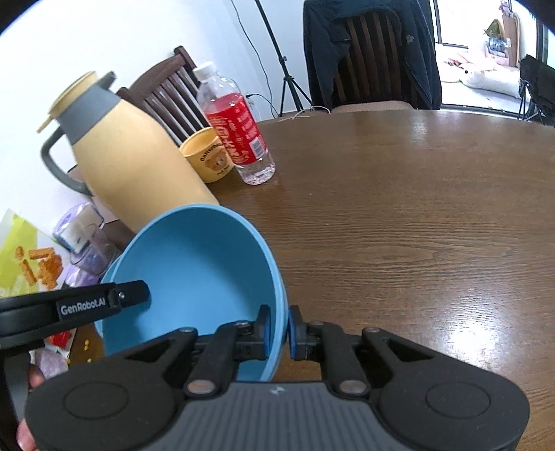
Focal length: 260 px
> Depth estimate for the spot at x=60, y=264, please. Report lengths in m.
Around 0.393 m
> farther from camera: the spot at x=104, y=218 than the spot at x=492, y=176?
Yes
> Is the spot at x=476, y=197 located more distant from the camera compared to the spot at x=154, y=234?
Yes
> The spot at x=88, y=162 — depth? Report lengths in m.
Around 0.240 m
